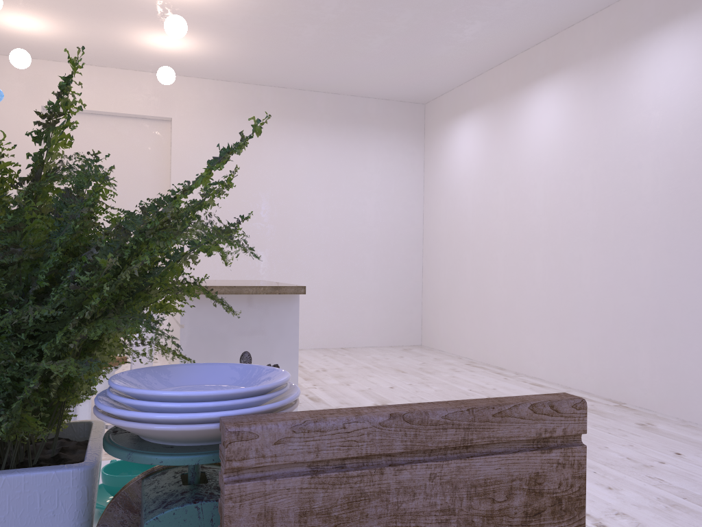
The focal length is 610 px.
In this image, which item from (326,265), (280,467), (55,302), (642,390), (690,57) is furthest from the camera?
(326,265)

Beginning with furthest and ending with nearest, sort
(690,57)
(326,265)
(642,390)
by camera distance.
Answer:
1. (326,265)
2. (642,390)
3. (690,57)

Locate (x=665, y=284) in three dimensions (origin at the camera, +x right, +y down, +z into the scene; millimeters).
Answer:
(2089, 139, 4041)

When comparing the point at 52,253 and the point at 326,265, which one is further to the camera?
the point at 326,265

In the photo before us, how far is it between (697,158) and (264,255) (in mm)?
4312

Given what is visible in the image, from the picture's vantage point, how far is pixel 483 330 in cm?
610

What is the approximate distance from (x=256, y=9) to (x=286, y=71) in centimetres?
151

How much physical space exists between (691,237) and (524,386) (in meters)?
1.74

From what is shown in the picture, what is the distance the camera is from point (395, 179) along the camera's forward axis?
7.26m

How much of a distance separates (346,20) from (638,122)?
2357mm

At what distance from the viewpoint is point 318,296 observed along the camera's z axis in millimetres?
6941

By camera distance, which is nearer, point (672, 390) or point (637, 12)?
point (672, 390)

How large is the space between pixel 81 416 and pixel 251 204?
501 cm

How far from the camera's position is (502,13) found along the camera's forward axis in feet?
15.5

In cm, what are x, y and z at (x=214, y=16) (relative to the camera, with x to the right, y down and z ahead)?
(-110, -197, 487)

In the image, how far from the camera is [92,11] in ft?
15.7

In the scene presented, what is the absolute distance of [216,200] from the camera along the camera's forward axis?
6.54m

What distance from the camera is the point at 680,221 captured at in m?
3.94

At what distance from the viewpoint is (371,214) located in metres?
7.16

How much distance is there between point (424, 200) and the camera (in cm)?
739

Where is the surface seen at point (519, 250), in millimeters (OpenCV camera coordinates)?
(1540, -116, 5563)

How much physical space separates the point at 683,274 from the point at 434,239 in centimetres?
344
